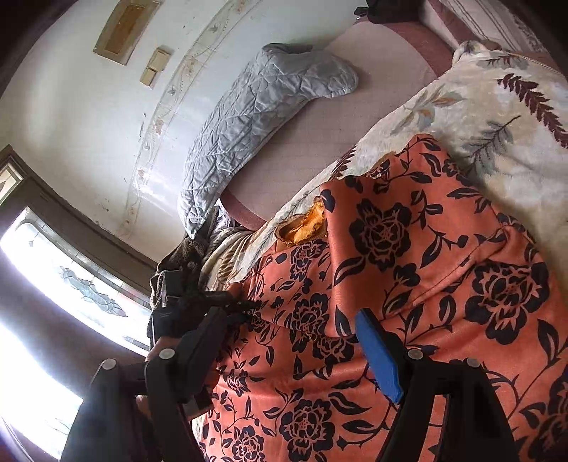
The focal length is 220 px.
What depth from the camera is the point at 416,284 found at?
0.156 metres

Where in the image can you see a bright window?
(50, 266)

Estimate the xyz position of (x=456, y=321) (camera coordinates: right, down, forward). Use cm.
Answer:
(11.4, 4.8, 11.0)

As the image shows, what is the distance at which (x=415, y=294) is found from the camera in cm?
15.4

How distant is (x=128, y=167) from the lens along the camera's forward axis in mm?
833

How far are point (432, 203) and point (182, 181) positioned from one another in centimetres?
69.9

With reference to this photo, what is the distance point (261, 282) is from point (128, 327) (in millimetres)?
1072

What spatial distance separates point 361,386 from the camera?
146 millimetres

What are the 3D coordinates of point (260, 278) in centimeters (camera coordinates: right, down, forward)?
(-4.9, 4.9, 38.8)

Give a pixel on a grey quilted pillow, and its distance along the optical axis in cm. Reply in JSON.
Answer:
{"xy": [256, 124], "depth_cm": 39.9}

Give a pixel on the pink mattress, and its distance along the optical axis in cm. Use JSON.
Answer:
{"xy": [337, 134], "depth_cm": 42.8}

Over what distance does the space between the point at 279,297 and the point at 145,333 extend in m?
1.116

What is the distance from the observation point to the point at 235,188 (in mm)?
575

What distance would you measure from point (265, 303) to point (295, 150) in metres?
0.346

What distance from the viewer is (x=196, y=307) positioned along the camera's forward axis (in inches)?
9.97

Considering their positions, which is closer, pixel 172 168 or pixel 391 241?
pixel 391 241

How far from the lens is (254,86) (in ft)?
1.198

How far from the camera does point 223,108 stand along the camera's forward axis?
1.660ft

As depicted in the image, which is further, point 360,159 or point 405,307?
point 360,159

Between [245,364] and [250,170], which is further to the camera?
[250,170]
